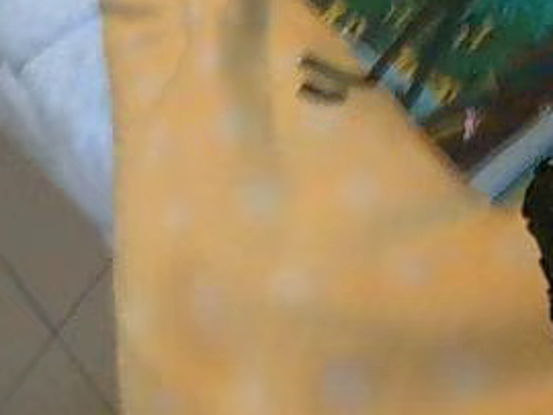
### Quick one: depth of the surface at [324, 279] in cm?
20.5 cm

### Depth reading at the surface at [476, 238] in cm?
18.9 cm

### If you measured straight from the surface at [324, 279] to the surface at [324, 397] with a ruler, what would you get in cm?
2.8 cm

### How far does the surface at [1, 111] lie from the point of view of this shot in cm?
45.9 cm

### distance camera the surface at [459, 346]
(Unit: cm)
18.2 cm

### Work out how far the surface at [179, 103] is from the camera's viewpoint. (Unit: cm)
25.2 cm

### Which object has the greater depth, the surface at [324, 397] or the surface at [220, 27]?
the surface at [220, 27]

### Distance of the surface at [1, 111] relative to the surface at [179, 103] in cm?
24.3 cm

